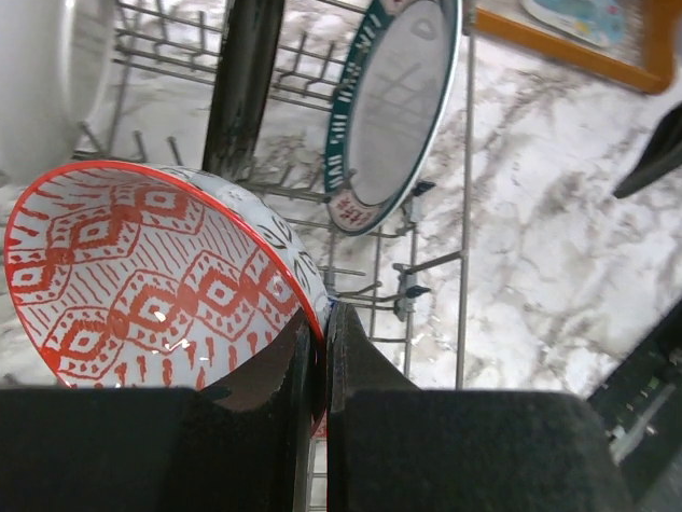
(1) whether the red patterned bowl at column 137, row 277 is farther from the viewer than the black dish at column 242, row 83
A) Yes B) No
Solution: B
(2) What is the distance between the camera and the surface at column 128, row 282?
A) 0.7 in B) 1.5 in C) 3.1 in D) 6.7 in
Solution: D
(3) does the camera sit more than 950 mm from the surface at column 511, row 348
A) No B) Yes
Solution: A
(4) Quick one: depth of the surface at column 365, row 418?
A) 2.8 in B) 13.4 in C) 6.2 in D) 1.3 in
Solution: D
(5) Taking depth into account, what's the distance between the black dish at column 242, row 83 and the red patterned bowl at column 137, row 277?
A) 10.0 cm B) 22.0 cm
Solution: A
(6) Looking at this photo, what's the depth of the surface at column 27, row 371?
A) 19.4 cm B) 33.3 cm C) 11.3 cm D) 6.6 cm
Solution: B
